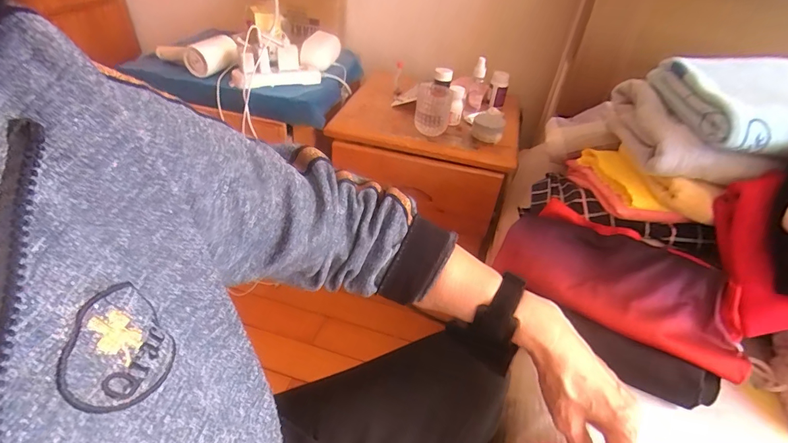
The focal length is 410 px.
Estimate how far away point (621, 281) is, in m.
0.537
